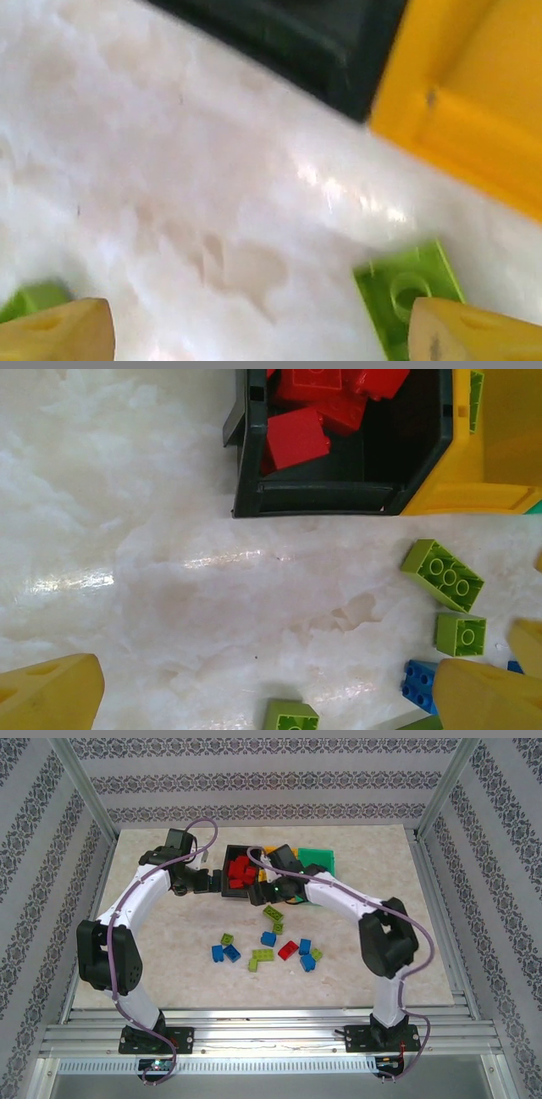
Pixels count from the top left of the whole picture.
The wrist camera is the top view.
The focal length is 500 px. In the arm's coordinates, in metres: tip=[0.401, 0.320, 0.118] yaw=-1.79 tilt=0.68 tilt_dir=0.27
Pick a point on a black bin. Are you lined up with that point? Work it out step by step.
Black bin: pixel (271, 20)
Spot straight below the gripper: (356, 263)
Error right in the picture ~ -0.017 m
Error up in the picture ~ 0.082 m
Picture right, in the arm's axes = (cos(yaw), sin(yaw)) = (cos(-1.79), sin(-1.79)) = (-0.217, -0.976)
Picture up, in the arm's axes = (-sin(yaw), cos(yaw)) = (0.976, -0.217)
Move = error right * picture right + error up * picture up = -0.017 * (-0.217, -0.976) + 0.082 * (0.976, -0.217) = (0.084, -0.001) m
New position = tip + move = (0.401, 0.320) + (0.084, -0.001) = (0.485, 0.319) m
Distance to move = sqrt(0.084**2 + (-0.001)**2) = 0.084 m
Lined up (within 0.02 m)? 0.084 >= 0.02, so no
